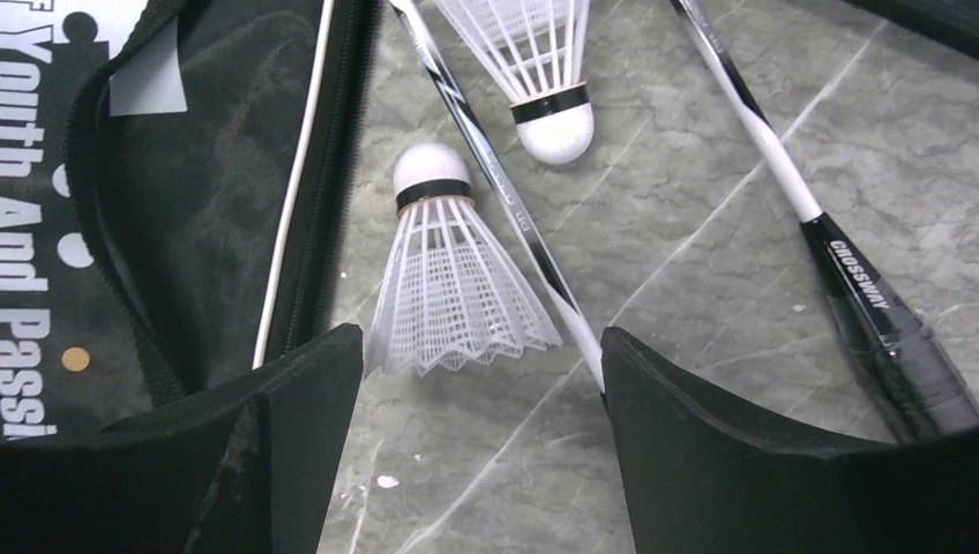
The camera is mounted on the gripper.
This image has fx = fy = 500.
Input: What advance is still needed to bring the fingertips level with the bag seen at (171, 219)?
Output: 45 mm ahead.
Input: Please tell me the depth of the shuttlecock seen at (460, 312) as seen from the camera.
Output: That's 138 mm.
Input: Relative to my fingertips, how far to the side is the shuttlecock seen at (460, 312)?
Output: Close to 5 mm to the left.
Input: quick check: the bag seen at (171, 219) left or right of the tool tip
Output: Left, that's it.
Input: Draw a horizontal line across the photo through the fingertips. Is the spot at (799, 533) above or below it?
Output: In the photo, the spot at (799, 533) is below the fingertips.
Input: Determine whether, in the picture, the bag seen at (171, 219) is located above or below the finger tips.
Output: In the picture, the bag seen at (171, 219) is above the finger tips.
